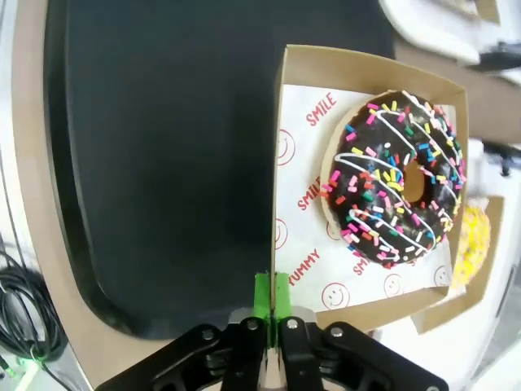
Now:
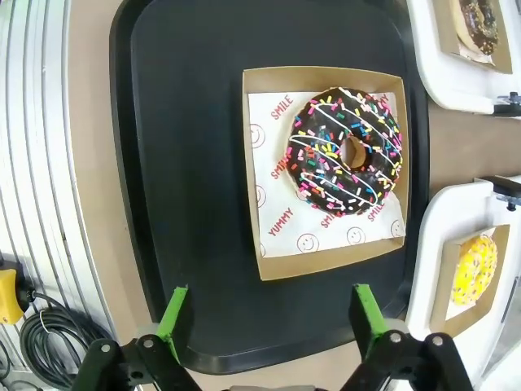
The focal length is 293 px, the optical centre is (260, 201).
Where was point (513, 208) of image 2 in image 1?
[508, 175]
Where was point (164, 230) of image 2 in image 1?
[86, 163]
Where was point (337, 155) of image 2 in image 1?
moved
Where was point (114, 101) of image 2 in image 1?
[48, 32]
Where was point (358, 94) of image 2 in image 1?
moved
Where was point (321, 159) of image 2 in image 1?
moved
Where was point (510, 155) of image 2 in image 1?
[505, 123]
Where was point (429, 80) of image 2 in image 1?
[395, 13]
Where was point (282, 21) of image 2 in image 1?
out of view
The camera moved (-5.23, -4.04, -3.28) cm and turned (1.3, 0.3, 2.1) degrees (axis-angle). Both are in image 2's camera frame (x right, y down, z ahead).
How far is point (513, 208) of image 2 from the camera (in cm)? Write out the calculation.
In image 1: (508, 175)
Lens distortion: too large to triangulate
Depth ≈ 25.7 cm
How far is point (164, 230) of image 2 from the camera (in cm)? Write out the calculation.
In image 1: (86, 163)
Lens distortion: too large to triangulate
Depth ≈ 21.6 cm
